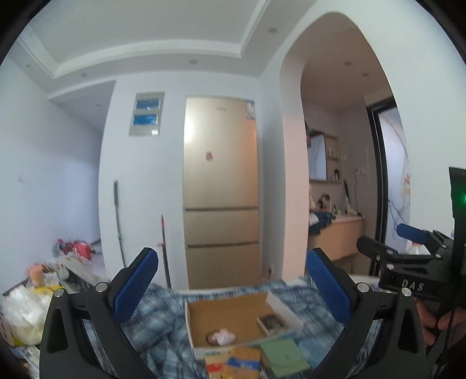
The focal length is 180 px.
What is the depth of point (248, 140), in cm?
123.7
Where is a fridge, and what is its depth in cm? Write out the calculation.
Position in the image: (220, 187)
Edges: (183, 193), (258, 191)
Apparent span = √((258 - 183)² + (193 - 191)²) = 75 px
Real span ≈ 51.4 cm
Depth = focal length · real span / apparent span = 180 · 51.4 / 75 = 123.4 cm
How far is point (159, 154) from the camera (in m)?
1.579
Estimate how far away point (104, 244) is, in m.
1.441
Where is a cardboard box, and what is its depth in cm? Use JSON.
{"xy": [236, 315], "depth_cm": 40.3}
